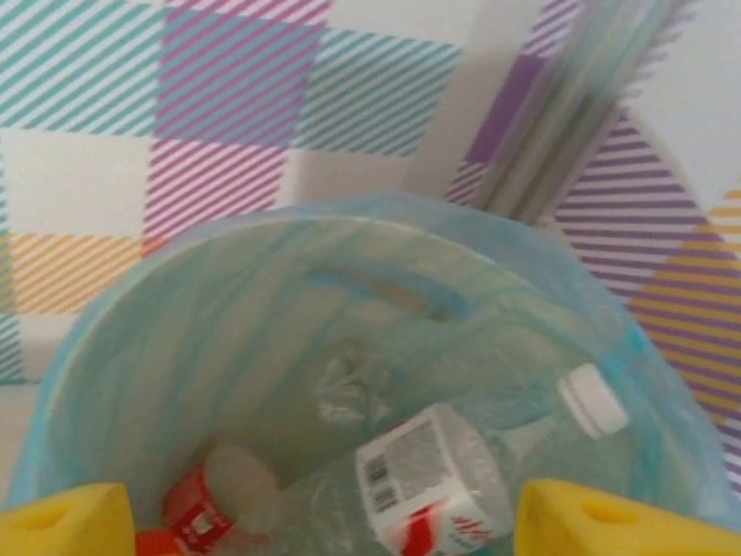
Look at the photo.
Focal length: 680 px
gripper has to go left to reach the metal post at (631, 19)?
No.
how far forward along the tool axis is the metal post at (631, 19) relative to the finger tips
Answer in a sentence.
The remaining forward travel before the fingers are even with the metal post at (631, 19) is 335 millimeters.
